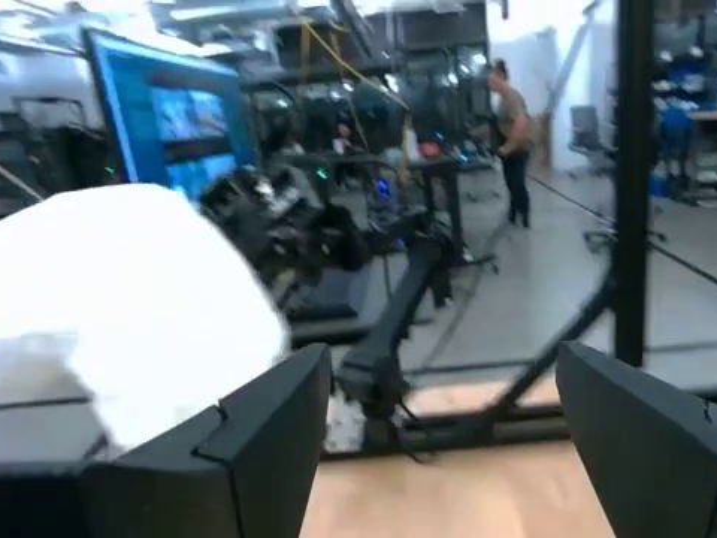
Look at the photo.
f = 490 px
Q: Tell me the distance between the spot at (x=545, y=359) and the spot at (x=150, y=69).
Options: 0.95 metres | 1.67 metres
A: 0.95 metres
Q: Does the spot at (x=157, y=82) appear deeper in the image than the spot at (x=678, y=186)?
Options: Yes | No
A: No
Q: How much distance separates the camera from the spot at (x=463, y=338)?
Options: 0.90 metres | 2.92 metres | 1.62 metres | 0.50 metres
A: 2.92 metres
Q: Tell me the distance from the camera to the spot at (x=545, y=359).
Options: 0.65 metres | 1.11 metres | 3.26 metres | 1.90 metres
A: 0.65 metres
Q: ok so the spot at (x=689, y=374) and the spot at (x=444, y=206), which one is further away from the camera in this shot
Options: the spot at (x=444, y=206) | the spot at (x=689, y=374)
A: the spot at (x=444, y=206)
